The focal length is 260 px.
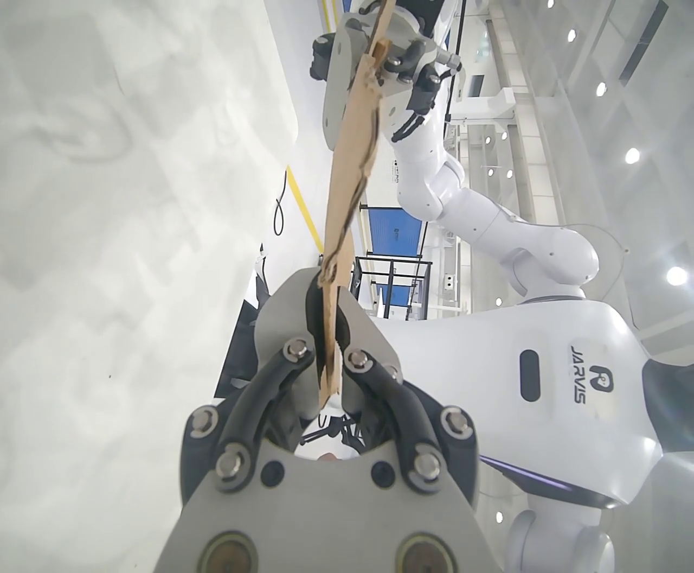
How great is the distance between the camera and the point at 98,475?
21.8cm

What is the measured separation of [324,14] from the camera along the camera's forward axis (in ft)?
6.793

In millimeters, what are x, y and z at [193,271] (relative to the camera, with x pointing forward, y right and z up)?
(327, -176, 25)

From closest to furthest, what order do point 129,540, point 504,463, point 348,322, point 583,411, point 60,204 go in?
1. point 348,322
2. point 60,204
3. point 129,540
4. point 583,411
5. point 504,463

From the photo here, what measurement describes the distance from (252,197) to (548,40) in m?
6.784

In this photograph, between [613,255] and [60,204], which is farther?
[613,255]

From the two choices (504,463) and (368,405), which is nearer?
(368,405)

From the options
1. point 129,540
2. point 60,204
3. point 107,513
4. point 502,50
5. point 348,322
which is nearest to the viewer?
point 348,322

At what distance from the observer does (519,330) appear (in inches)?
15.11

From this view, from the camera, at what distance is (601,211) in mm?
3655

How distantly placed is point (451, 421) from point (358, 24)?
0.739 feet

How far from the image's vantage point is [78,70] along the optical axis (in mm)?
175

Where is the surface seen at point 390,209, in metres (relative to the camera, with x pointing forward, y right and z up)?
(4.153, 0.935, 1.305)

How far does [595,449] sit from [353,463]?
0.418 metres

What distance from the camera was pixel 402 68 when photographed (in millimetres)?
149

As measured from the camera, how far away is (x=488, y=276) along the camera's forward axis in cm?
488.8

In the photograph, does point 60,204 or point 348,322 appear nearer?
point 348,322

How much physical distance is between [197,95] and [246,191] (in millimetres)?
144

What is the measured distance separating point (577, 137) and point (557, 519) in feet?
19.474

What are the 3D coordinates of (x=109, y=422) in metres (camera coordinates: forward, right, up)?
(0.231, -0.209, -0.124)

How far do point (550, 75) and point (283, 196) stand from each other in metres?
5.691

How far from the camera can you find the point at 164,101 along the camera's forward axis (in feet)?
0.836

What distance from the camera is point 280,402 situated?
0.078 meters
